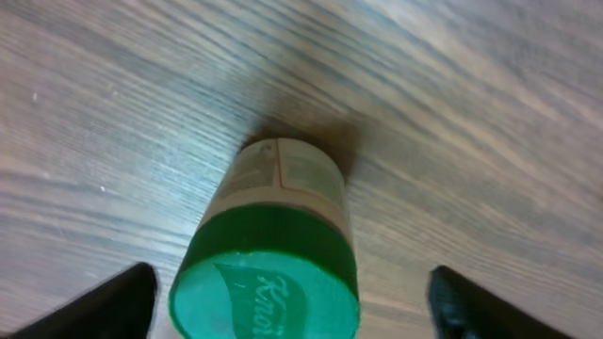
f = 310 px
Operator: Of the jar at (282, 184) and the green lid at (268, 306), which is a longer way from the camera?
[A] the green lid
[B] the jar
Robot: [B] the jar
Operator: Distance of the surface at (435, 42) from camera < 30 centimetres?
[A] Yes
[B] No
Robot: [A] Yes
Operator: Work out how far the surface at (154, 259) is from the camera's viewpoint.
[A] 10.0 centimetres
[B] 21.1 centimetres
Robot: [B] 21.1 centimetres
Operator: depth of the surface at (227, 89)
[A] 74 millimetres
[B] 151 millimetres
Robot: [B] 151 millimetres
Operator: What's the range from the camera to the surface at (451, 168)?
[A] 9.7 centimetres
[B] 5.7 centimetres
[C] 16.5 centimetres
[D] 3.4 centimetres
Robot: [C] 16.5 centimetres
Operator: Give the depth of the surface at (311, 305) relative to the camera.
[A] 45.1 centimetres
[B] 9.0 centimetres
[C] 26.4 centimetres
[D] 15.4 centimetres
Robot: [B] 9.0 centimetres
